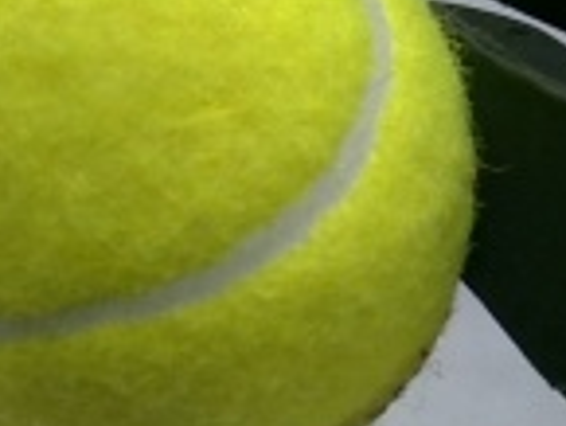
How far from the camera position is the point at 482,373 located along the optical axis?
1.229 feet

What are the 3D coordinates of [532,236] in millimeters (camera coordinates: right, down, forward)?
(24, 2, 95)

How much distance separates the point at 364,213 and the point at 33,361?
25mm

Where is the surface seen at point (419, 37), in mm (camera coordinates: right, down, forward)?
(10, -14, 68)

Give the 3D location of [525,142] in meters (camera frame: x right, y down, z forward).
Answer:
(0.024, -0.007, 0.094)

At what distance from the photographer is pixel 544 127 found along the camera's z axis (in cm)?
9.1

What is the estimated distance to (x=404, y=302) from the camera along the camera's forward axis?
0.221 ft

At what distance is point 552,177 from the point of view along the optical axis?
0.091 meters

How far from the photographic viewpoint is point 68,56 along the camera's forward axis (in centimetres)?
5.4

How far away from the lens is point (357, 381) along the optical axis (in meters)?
0.067

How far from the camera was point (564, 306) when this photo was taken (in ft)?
0.301

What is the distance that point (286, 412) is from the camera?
0.065m

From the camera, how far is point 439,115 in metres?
0.069

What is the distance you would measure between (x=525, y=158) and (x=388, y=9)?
1.31 inches

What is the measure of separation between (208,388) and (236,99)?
0.066 feet

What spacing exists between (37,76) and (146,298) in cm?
1.7
